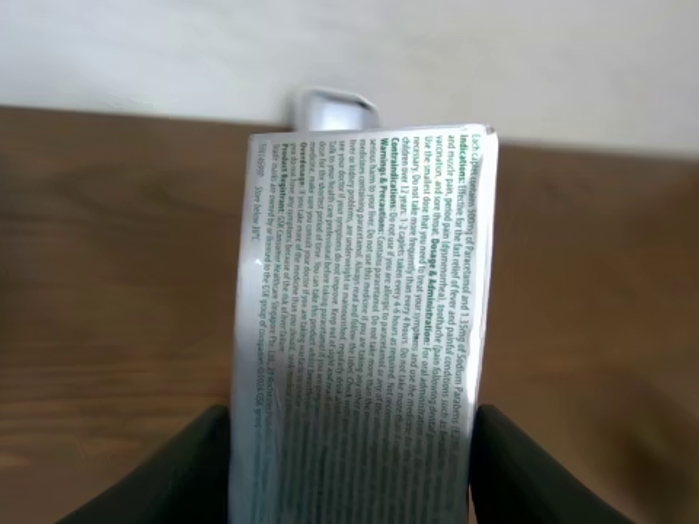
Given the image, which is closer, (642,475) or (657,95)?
(642,475)

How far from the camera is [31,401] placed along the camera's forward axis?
0.367 m

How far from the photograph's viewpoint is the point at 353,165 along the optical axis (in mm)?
87

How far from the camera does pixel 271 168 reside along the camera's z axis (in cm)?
8.9

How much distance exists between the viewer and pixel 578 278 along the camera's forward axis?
628mm

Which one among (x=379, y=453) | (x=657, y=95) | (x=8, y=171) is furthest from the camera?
(x=657, y=95)

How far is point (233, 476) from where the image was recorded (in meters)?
0.082

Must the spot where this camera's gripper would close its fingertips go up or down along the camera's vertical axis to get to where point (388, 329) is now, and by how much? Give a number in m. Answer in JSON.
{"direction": "up", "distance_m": 0.022}

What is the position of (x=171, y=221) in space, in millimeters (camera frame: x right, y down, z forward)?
(-178, -40, 477)

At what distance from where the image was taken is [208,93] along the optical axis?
52.9 cm

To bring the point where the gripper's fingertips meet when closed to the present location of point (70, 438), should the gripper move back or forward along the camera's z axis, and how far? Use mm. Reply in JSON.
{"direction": "forward", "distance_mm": 268}

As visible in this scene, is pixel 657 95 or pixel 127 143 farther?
pixel 657 95

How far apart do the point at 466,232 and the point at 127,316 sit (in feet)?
1.321

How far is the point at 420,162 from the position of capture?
0.281ft

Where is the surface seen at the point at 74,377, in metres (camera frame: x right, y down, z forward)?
(-0.222, 0.094, 0.384)

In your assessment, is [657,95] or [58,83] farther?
[657,95]

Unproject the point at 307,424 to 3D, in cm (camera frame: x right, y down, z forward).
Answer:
(-0.7, 2.9, 8.4)

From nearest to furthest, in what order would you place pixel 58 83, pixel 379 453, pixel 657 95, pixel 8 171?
pixel 379 453 → pixel 8 171 → pixel 58 83 → pixel 657 95

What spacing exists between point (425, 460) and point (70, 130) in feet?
1.757

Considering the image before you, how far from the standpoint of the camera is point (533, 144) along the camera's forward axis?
730 millimetres

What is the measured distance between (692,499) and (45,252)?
2.347 ft

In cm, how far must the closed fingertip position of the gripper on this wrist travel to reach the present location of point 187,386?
35.0

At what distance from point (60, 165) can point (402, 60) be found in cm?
37.6

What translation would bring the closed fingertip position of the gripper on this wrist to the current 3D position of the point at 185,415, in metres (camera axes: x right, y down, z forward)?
(-0.138, 0.094, 0.301)

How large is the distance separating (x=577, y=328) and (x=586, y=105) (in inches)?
12.76

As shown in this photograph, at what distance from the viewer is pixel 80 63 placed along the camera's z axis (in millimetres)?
468

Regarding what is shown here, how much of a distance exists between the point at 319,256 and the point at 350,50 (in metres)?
0.483
